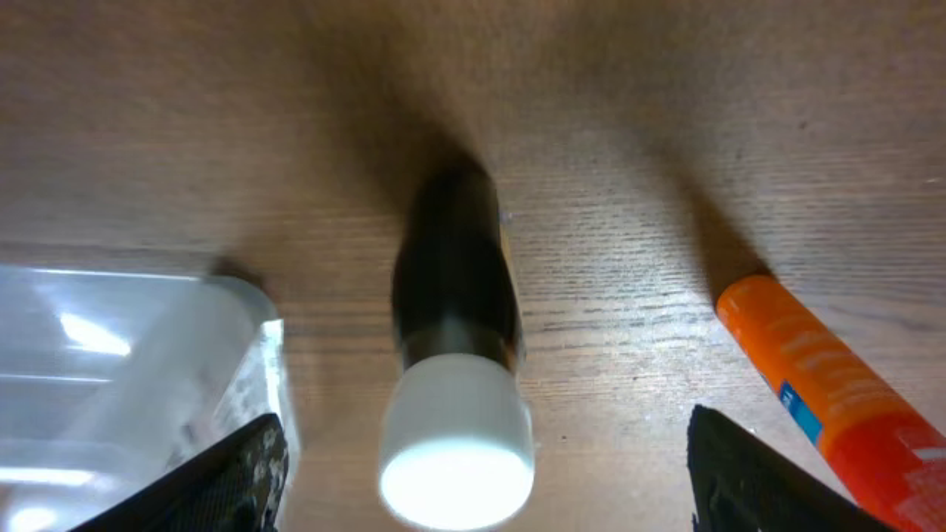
### How should I move — left/right, up/down — so the gripper aims at the orange tube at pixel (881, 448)?
To line the gripper up with the orange tube, it should move 11.0 centimetres right and 2.6 centimetres down.

### how far do the fingers have to go forward to get to the orange tube
For the fingertips to be even with the orange tube, the arm must advance 2.4 centimetres.

